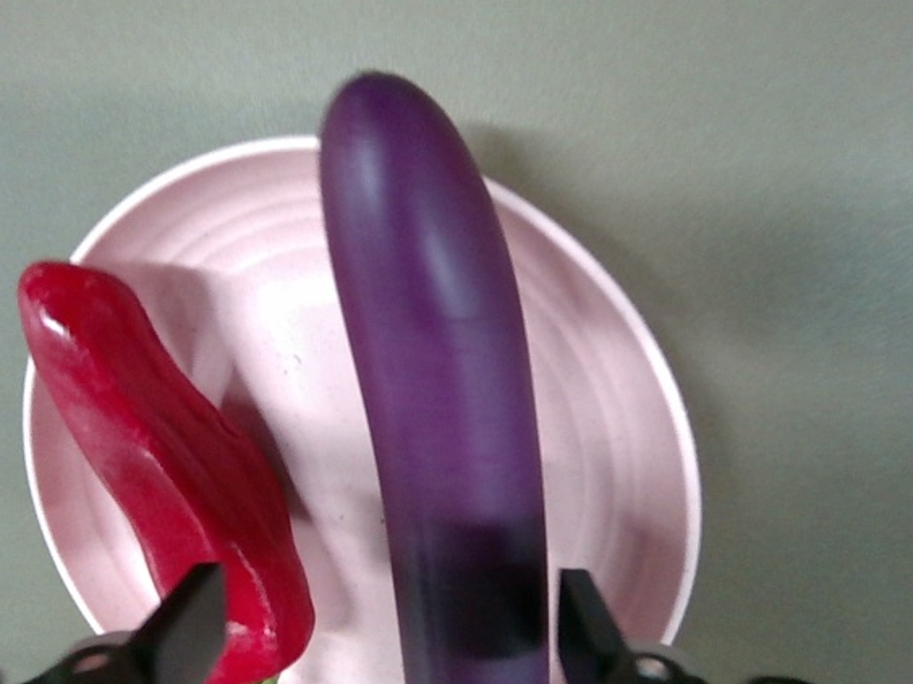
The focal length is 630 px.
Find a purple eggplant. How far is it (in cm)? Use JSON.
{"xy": [434, 414], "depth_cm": 12.7}
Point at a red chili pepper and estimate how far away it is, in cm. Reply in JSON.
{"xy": [175, 464], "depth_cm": 16.5}
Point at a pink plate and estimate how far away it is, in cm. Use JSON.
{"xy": [614, 414], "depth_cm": 16.2}
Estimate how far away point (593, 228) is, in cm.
16.6
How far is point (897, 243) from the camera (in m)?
0.151
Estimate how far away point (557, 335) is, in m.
0.162
